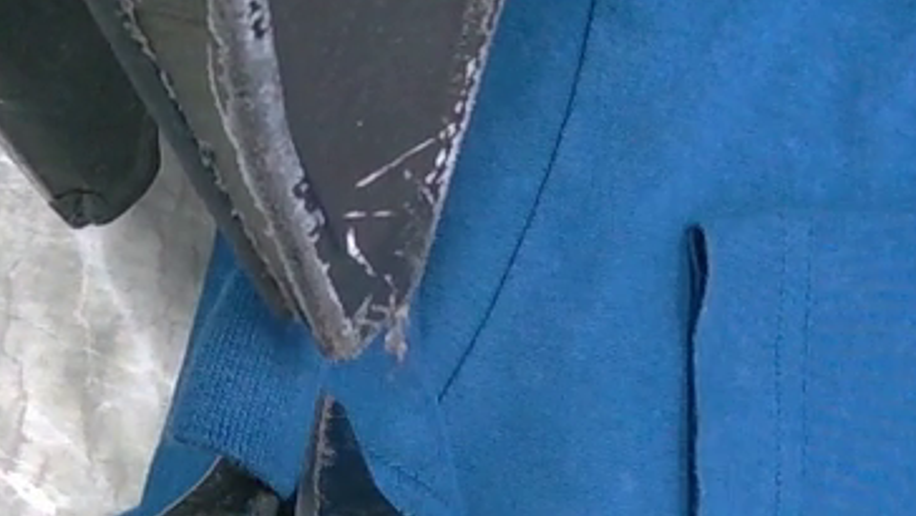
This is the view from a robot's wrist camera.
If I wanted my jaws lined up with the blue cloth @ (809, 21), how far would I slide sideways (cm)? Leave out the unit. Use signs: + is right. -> +10.1
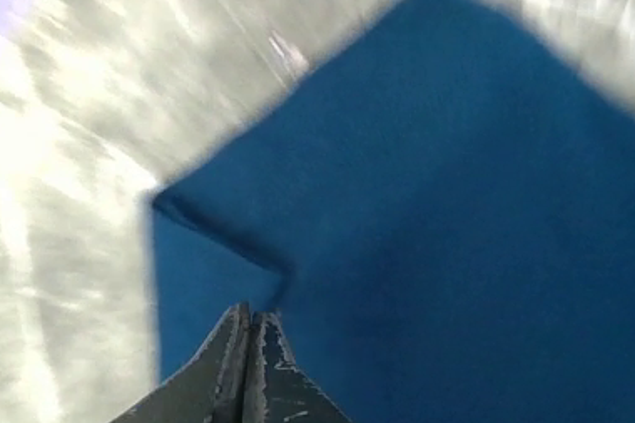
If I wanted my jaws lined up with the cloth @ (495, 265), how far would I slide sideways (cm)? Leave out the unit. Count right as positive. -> +6.4
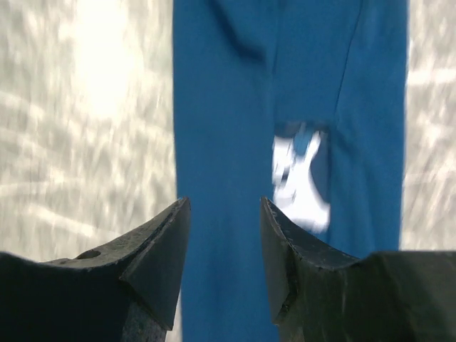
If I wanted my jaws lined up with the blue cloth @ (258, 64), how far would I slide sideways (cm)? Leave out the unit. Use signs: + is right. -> +2.7
